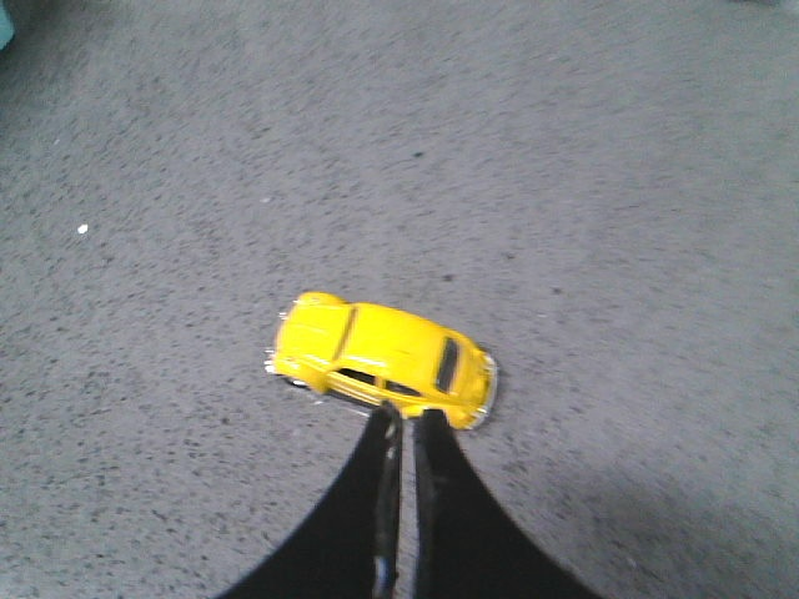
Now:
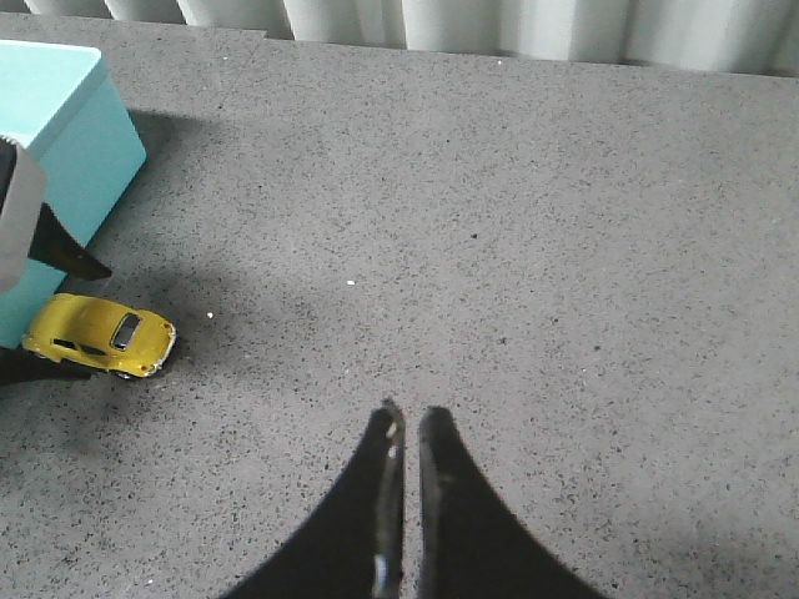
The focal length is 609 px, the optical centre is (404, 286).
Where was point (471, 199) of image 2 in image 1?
[415, 111]
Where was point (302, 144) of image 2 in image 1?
[214, 33]
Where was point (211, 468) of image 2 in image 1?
[73, 418]
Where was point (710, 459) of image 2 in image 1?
[681, 421]
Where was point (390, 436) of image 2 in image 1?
on the gripper
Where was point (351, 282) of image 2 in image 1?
[266, 200]
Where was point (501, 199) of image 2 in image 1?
[452, 114]
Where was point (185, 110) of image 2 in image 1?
out of view
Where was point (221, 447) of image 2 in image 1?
[88, 392]
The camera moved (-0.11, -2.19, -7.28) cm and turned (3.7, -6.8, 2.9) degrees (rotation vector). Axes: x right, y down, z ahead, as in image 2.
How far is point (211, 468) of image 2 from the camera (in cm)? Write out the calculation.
Same point in image 1: (73, 418)
Lens distortion: small
With the camera's turn undone = (73, 418) rotated by (-3.7, 6.8, -2.9) degrees = (164, 466)
Shift in x = 164 − 211 = -47 px
Pixels from centre = 164 − 404 = -240 px
Depth = (focal length × move right − pixels from centre × move ahead) ÷ shift = (609 × (-0.11) − (-240) × (-7.28)) ÷ (-47) = (-66.99 − 1747.2) ÷ (-47) = -1814.19 ÷ (-47) = 38.6 cm
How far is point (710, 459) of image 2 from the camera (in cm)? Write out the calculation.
Same point in image 1: (681, 421)
Lens distortion: small
With the camera's turn undone = (681, 421) rotated by (-3.7, 6.8, -2.9) degrees = (788, 456)
Shift in x = 788 − 710 = 78 px
Pixels from centre = 788 − 404 = 384 px
Depth = (focal length × move right − pixels from centre × move ahead) ÷ shift = (609 × (-0.11) − 384 × (-7.28)) ÷ 78 = (-66.99 − (-2795.52)) ÷ 78 = 2728.53 ÷ 78 = 35.0 cm
